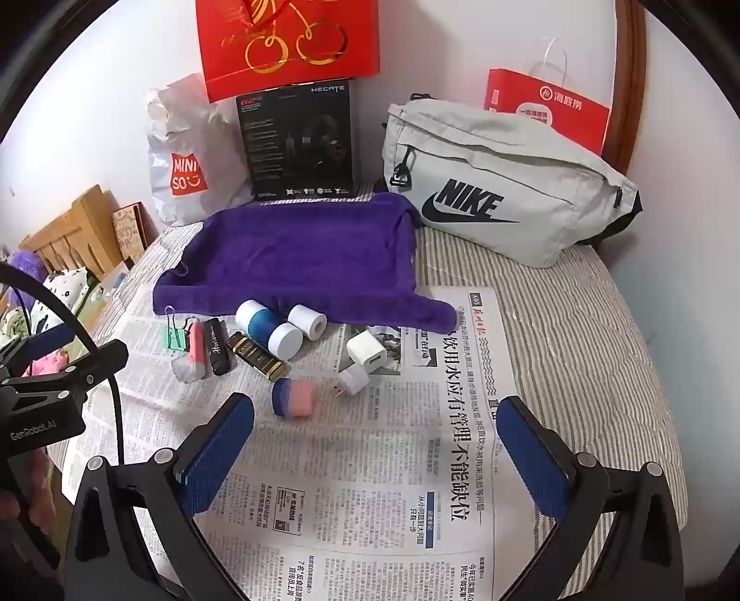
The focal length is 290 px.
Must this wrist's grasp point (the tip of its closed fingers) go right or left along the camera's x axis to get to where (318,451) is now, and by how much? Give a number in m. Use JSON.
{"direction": "left", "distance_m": 0.049}

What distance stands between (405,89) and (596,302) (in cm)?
50.1

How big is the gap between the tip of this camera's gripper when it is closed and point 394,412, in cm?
12.4

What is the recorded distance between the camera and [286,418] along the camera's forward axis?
9.34 inches

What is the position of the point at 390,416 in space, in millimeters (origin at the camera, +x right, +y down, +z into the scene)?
(12, 89, 240)

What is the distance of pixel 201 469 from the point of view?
6.2 centimetres

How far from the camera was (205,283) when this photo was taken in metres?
0.361

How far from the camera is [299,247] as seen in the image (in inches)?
15.97

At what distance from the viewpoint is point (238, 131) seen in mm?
438

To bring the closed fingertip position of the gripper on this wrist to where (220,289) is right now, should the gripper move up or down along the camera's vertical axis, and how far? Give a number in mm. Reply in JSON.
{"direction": "up", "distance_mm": 66}

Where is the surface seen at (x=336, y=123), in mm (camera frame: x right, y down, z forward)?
(-68, -324, 403)

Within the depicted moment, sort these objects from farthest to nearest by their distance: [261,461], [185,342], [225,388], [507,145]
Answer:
[507,145]
[185,342]
[225,388]
[261,461]

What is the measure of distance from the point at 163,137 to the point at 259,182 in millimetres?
226

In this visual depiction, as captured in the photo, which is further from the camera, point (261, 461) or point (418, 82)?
point (418, 82)

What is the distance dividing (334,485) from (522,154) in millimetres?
430

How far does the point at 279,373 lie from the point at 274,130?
0.424 m

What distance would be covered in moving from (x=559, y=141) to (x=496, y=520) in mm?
450

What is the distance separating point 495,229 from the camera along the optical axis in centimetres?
36.7

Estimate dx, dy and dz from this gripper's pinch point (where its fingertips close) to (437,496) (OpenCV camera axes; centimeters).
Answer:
(4.8, 10.9, 6.2)

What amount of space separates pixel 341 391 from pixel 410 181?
12.43 inches

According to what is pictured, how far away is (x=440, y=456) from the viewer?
0.694 ft

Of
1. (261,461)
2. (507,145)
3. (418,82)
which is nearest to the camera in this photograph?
(261,461)

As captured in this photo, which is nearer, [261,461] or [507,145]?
[261,461]

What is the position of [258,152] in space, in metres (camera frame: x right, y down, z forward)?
(-0.222, -0.307, 0.445)

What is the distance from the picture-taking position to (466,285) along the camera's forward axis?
352 mm

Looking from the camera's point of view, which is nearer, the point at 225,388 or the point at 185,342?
the point at 225,388

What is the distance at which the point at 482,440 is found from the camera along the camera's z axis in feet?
0.717
